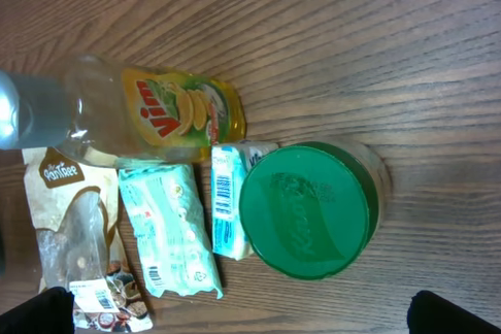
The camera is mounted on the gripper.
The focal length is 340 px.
### If I wanted my jaws lined up with the round green-lidded jar at (x=309, y=210), how far would I slide sideways? [cm] Just the number. Positive means right.
2.8

### In the direction the gripper is pointing, how far off is the round green-lidded jar at (x=309, y=210)? [cm] Just the number.
6.6

